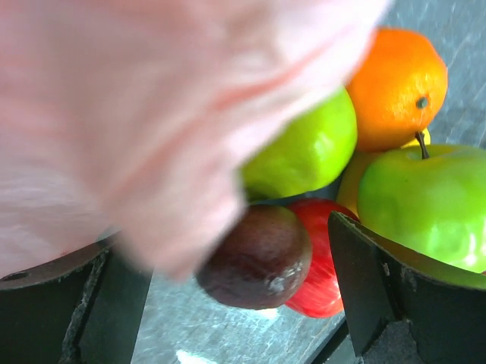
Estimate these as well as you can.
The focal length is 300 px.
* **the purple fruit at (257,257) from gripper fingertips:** 2 centimeters
